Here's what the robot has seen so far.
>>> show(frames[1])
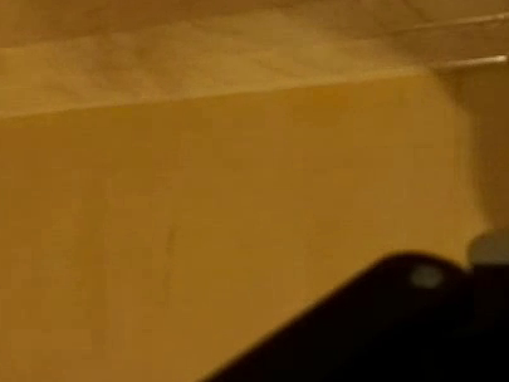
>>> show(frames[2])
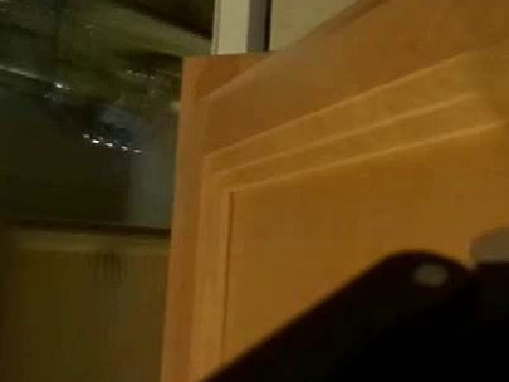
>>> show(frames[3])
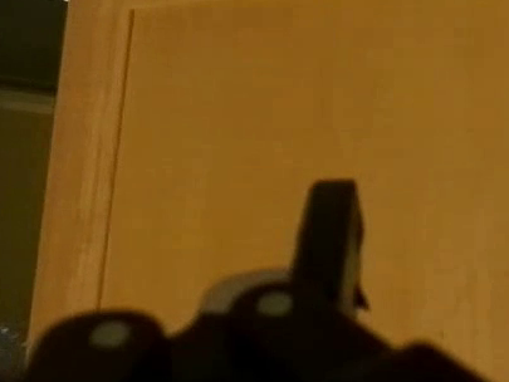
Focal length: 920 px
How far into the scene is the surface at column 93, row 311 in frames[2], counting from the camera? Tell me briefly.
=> I'd estimate 118.8 cm.
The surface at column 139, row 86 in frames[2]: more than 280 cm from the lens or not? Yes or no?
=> No
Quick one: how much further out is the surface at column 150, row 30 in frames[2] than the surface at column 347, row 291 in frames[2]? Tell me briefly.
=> 103.9 cm farther.
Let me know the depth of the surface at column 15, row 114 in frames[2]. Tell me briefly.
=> 128.4 cm or so.
